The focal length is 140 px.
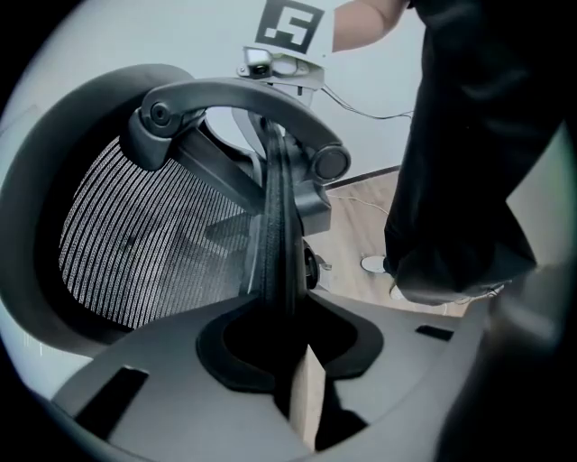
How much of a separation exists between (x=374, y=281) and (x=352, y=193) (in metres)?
0.836

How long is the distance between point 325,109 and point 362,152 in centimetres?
54.2

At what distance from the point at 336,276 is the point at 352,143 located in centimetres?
114.1

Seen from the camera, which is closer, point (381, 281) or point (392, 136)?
point (381, 281)

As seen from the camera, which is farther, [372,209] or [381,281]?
[372,209]

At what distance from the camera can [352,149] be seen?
1064 mm

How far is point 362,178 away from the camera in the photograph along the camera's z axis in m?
1.276

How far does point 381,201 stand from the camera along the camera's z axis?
3.635 feet

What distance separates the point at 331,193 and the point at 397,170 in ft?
2.743

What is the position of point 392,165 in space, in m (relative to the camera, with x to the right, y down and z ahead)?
(1.140, -0.710, 1.199)

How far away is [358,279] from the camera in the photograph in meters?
0.888

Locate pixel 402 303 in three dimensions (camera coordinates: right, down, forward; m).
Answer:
(0.783, 0.508, 0.707)

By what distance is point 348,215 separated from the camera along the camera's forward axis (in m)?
1.152

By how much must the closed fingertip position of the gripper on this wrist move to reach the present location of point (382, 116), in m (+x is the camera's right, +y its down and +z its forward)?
(0.831, -1.067, 0.747)

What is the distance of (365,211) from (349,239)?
318 mm

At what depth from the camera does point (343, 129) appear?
3.051ft

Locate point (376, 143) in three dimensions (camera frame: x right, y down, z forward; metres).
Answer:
(0.824, -0.820, 1.020)

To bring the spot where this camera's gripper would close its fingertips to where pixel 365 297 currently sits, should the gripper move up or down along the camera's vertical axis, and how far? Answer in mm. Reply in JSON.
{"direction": "down", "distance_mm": 416}

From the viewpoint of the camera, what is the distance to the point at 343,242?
1.051 metres

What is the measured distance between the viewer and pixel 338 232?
1.105m

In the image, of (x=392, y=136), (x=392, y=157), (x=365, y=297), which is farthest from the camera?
(x=392, y=157)

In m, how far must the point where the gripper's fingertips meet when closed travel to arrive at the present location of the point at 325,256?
0.985

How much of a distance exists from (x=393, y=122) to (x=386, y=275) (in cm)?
135.3

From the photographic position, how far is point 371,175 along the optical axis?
125.9 cm

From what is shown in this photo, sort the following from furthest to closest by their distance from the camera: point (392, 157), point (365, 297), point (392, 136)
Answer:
point (392, 157)
point (392, 136)
point (365, 297)
